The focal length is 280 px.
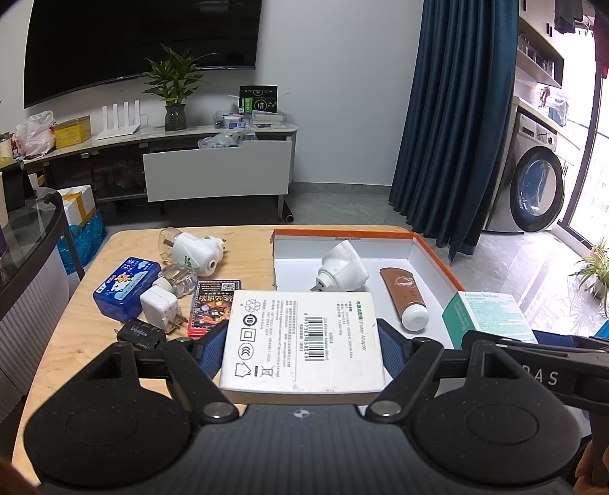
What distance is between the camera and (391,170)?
1732mm

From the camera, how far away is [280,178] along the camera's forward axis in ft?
3.74

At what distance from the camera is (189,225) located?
4.123 feet

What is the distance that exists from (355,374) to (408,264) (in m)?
0.36

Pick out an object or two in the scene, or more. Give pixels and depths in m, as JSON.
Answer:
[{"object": "white charger", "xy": [160, 307], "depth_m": 0.262}, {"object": "blue box", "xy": [126, 286], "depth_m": 0.291}, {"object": "tray", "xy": [434, 259], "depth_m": 0.384}, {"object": "card pack", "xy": [213, 305], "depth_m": 0.303}, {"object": "black adapter", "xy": [141, 335], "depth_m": 0.249}, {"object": "wooden table", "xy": [75, 350], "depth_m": 0.234}]

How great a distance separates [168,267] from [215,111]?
4.225 ft

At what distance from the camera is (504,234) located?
161.0cm

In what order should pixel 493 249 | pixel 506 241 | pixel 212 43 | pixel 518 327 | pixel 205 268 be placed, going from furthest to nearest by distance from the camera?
1. pixel 506 241
2. pixel 493 249
3. pixel 212 43
4. pixel 205 268
5. pixel 518 327

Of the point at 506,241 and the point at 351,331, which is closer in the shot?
the point at 351,331

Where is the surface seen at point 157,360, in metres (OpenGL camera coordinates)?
(-0.052, -0.036, -0.087)

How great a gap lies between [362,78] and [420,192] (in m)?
0.71

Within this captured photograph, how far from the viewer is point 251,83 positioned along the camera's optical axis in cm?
125.7

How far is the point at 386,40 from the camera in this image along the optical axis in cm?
118.6

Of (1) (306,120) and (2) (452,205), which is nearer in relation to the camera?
(2) (452,205)

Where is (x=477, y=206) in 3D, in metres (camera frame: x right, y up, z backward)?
(0.729, 0.225, -1.014)

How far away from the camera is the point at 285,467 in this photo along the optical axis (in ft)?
0.14

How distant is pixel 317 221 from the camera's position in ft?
4.65

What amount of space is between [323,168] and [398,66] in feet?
2.61
